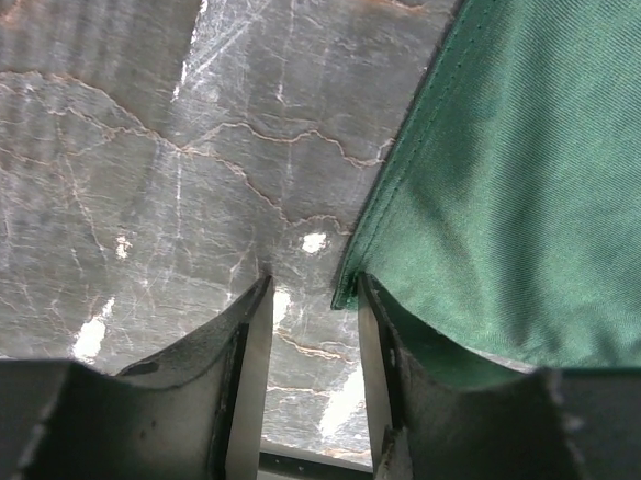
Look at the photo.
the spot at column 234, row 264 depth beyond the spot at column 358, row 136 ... 0.02 meters
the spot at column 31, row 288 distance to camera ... 0.15 meters
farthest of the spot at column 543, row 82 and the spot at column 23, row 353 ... the spot at column 23, row 353
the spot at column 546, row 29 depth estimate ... 0.11 meters
